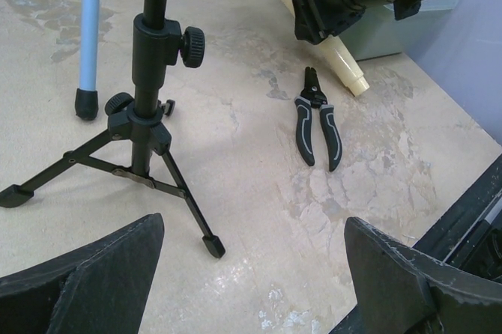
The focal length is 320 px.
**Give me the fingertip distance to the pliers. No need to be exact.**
31 cm

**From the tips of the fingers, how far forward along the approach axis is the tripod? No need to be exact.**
9 cm

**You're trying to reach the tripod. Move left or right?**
left

